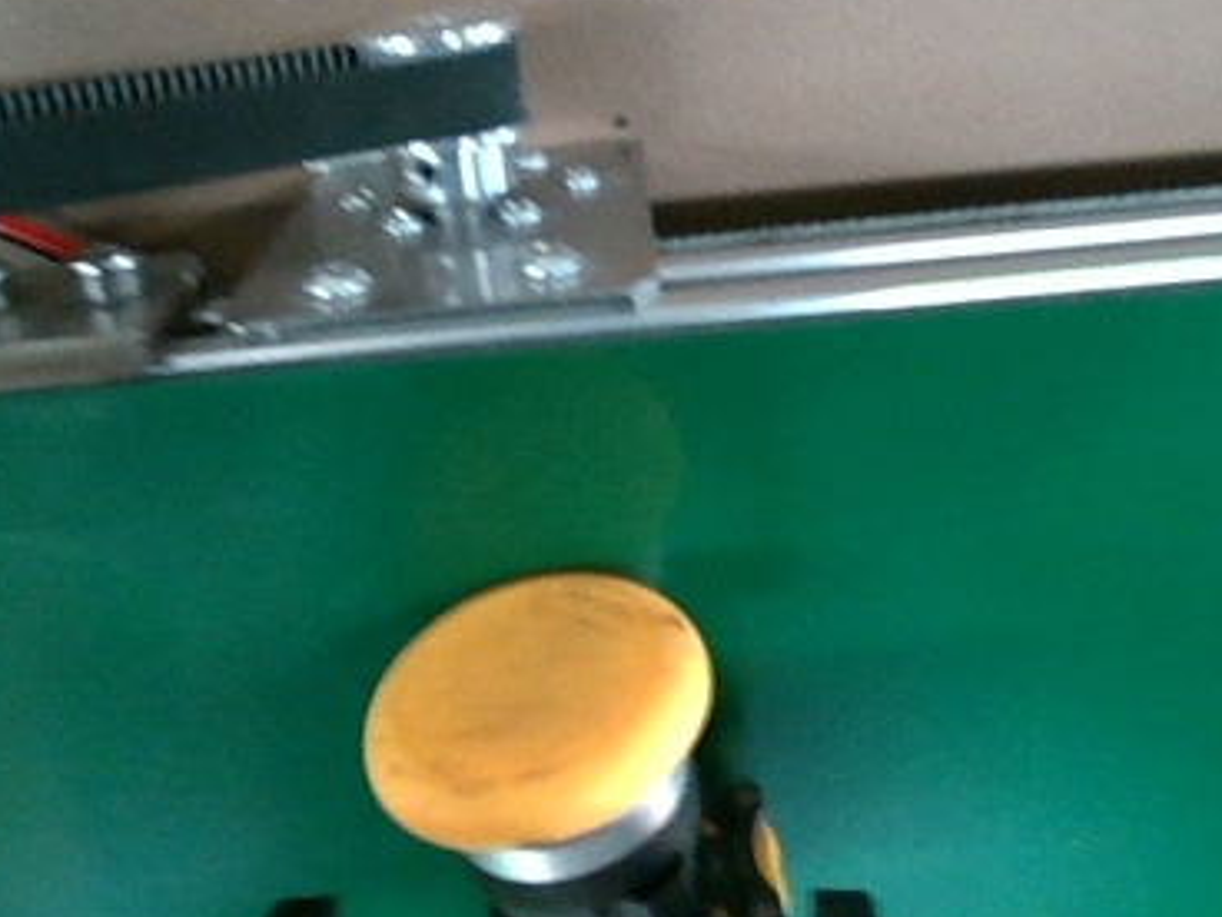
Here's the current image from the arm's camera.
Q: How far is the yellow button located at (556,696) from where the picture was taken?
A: Somewhere near 149 millimeters.
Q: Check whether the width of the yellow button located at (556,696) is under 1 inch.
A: No
